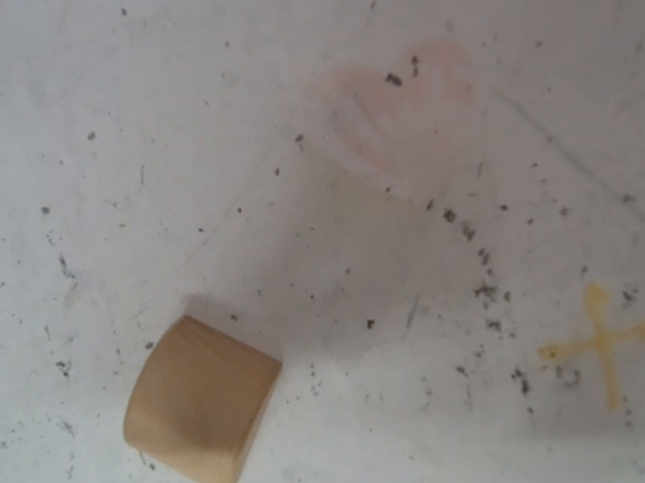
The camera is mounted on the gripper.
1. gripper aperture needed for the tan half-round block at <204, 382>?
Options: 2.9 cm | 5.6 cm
2.9 cm
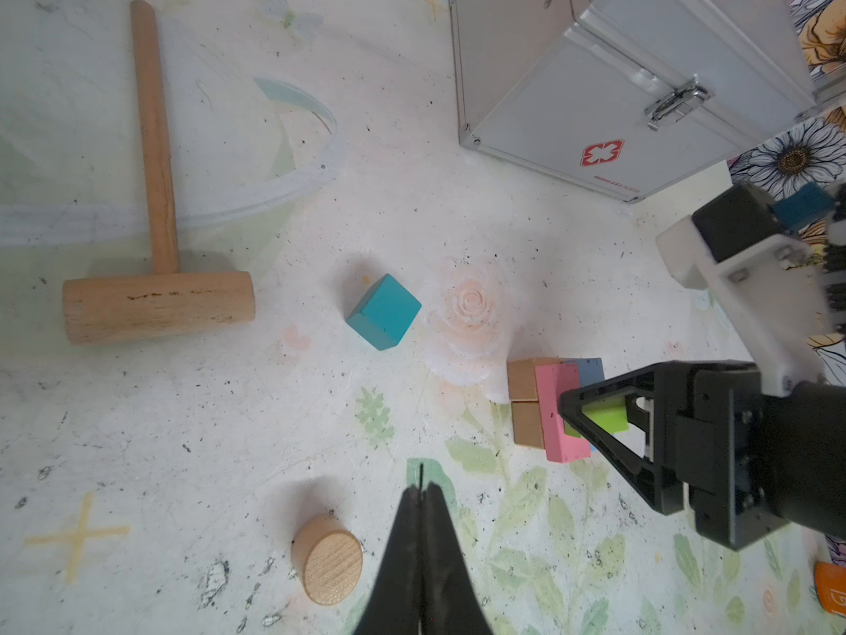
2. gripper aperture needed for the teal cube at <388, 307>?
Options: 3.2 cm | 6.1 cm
3.2 cm
